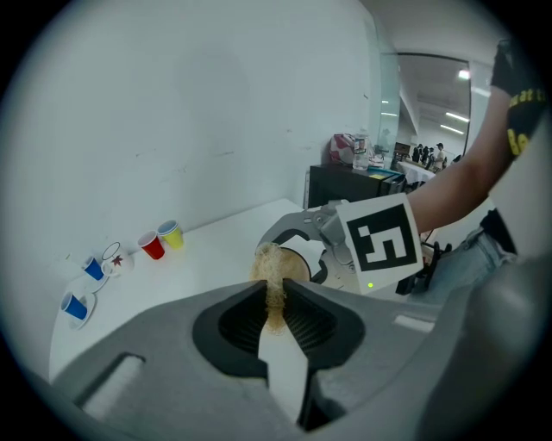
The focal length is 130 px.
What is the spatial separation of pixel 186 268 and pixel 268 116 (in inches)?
23.69

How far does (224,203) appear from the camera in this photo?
1.656ft

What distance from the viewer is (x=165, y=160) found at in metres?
0.31

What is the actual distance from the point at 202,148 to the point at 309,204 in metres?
0.62

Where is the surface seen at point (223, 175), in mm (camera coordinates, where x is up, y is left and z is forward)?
(163, 192, 451)

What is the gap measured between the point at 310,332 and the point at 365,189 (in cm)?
54.6

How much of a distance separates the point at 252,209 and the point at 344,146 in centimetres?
56.1

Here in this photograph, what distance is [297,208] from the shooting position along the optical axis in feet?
1.89

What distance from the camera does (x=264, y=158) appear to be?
1.667 ft

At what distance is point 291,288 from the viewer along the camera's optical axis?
0.09m

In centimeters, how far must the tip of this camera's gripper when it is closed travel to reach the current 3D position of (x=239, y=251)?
29.9

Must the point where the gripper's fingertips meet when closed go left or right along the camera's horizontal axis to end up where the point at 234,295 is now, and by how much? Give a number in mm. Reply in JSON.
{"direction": "left", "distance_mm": 34}

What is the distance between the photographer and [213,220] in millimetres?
509

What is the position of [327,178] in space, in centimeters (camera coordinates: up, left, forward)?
(19.7, -25.2, 59.4)

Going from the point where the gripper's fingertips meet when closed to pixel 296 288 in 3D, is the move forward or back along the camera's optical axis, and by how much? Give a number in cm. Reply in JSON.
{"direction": "back", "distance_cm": 2.3}

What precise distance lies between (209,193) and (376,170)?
764 millimetres

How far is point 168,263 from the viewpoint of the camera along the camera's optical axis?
1.096 feet

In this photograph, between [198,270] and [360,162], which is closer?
[198,270]

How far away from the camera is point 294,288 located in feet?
0.28

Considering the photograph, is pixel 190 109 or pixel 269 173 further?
pixel 269 173

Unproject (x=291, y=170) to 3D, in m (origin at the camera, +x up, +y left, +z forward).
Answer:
(0.242, -0.081, 0.615)

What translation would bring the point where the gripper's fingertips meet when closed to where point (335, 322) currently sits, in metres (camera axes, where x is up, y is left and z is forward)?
(0.004, -0.021, -0.061)

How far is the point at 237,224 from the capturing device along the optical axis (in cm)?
48.7

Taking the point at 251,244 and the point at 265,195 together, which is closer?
the point at 251,244

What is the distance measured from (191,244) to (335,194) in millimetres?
645

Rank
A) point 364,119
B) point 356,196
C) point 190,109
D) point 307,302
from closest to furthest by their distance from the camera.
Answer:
1. point 307,302
2. point 190,109
3. point 356,196
4. point 364,119

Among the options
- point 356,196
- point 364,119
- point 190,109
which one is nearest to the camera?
point 190,109
